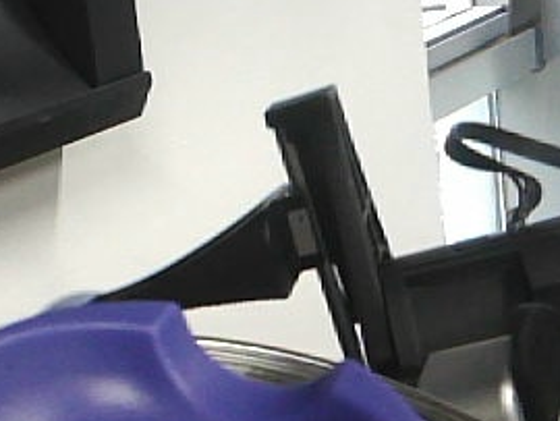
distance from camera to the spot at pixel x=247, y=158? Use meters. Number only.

0.699

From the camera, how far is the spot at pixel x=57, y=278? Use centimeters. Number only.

57.5

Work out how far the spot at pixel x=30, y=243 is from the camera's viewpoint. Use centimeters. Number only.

55.6

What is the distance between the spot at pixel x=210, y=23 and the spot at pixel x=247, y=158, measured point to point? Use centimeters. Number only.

9.8

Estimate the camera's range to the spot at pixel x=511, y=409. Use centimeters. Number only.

21.6

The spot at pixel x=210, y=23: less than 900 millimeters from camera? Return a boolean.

true

